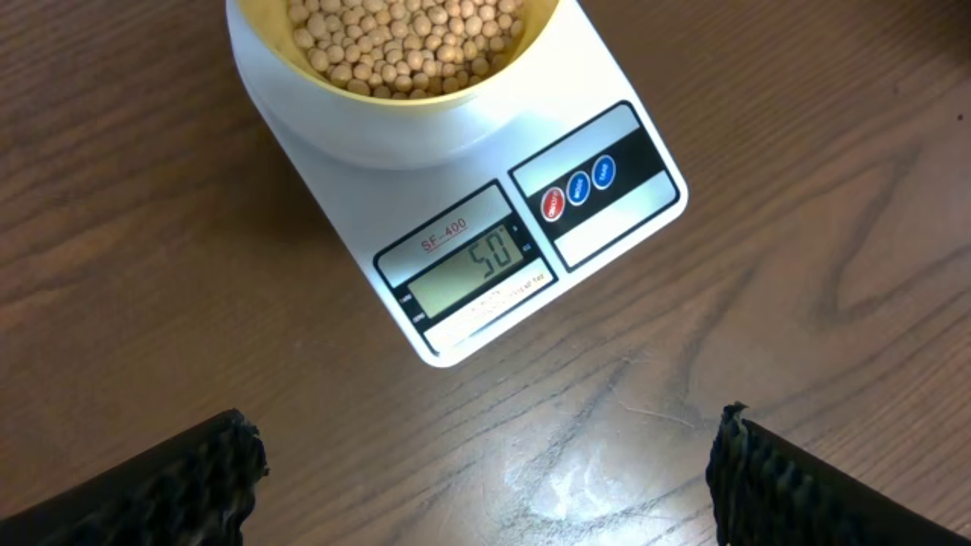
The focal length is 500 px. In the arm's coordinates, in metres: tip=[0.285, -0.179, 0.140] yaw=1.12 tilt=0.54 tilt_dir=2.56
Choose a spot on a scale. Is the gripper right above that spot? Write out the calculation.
Scale: pixel (477, 232)
Spot straight below the gripper: (463, 365)
Offset right in the image ≈ 0.005 m
Offset up in the image ≈ 0.061 m
Image right, in the arm's axes = (cos(yaw), sin(yaw)) = (cos(1.12), sin(1.12)) = (0.436, 0.900)
Image up, in the arm's axes = (-sin(yaw), cos(yaw)) = (-0.900, 0.436)
Move = offset right · image right + offset up · image up = 0.005 · (0.436, 0.900) + 0.061 · (-0.900, 0.436) = (-0.053, 0.031) m
Target = tip + move = (0.285, -0.179) + (-0.053, 0.031) = (0.232, -0.148) m
Length of the move = √((-0.053)² + 0.031²) = 0.061 m
Lined up (within 0.02 m)? 0.061 ≥ 0.02, so no
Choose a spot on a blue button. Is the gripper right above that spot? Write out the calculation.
Blue button: pixel (604, 167)
Spot straight below the gripper: (463, 365)
Offset right in the image ≈ 0.064 m
Offset up in the image ≈ 0.093 m
Image right, in the arm's axes = (cos(yaw), sin(yaw)) = (cos(1.12), sin(1.12)) = (0.436, 0.900)
Image up, in the arm's axes = (-sin(yaw), cos(yaw)) = (-0.900, 0.436)
Move = offset right · image right + offset up · image up = 0.064 · (0.436, 0.900) + 0.093 · (-0.900, 0.436) = (-0.056, 0.098) m
Target = tip + move = (0.285, -0.179) + (-0.056, 0.098) = (0.229, -0.081) m
Length of the move = √((-0.056)² + 0.098²) = 0.113 m
Lined up (within 0.02 m)? 0.113 ≥ 0.02, so no
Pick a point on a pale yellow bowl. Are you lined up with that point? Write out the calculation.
Pale yellow bowl: pixel (267, 23)
Spot straight below the gripper: (463, 365)
Offset right in the image ≈ -0.070 m
Offset up in the image ≈ 0.123 m
Image right, in the arm's axes = (cos(yaw), sin(yaw)) = (cos(1.12), sin(1.12)) = (0.436, 0.900)
Image up, in the arm's axes = (-sin(yaw), cos(yaw)) = (-0.900, 0.436)
Move = offset right · image right + offset up · image up = -0.070 · (0.436, 0.900) + 0.123 · (-0.900, 0.436) = (-0.141, -0.009) m
Target = tip + move = (0.285, -0.179) + (-0.141, -0.009) = (0.144, -0.188) m
Length of the move = √((-0.141)² + (-0.009)²) = 0.141 m
Lined up (within 0.02 m)? 0.141 ≥ 0.02, so no
